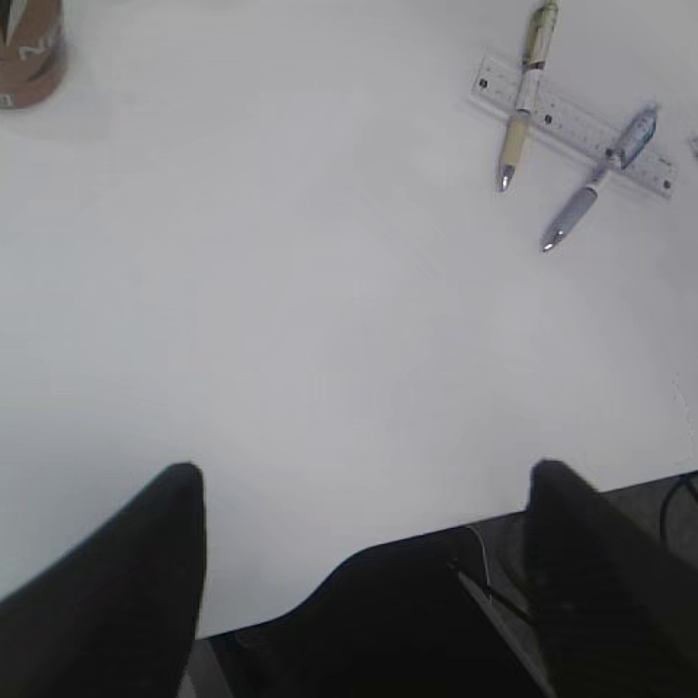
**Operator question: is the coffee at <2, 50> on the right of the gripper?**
nope

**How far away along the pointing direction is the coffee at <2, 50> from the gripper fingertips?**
about 9 inches

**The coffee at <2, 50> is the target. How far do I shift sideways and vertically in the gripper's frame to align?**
6 inches to the left / 3 inches up

